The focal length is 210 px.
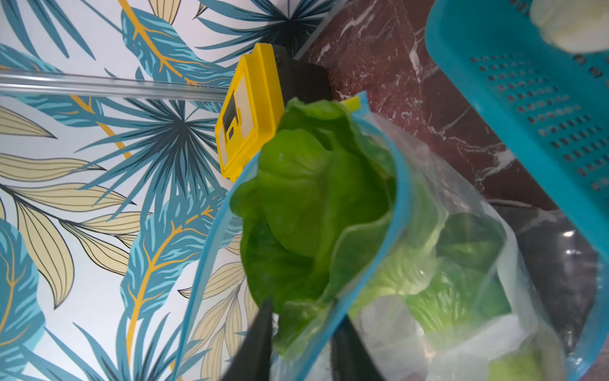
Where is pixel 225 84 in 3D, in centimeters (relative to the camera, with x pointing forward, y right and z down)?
(66.9, -23.0, -30.0)

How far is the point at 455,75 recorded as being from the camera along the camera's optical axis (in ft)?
0.582

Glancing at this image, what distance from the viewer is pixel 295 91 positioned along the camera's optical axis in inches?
15.26

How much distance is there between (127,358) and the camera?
0.530 metres

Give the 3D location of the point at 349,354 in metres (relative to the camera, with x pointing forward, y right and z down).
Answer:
(0.065, 0.015, 0.047)

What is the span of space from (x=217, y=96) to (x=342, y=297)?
736mm

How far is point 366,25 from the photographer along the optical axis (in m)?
0.363

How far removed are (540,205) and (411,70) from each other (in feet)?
0.704

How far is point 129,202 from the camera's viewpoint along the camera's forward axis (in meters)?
0.561

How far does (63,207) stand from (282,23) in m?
0.637

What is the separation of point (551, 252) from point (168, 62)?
2.444 ft

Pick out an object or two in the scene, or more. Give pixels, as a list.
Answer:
- zipper bag (454, 184)

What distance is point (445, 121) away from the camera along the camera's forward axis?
28.1 centimetres

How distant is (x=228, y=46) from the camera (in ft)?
1.673

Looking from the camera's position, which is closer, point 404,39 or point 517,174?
point 517,174

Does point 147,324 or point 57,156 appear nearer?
point 57,156

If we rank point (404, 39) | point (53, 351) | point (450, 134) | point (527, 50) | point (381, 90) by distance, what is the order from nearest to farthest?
point (527, 50) < point (450, 134) < point (404, 39) < point (381, 90) < point (53, 351)

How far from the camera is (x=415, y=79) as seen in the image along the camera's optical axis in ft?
1.010
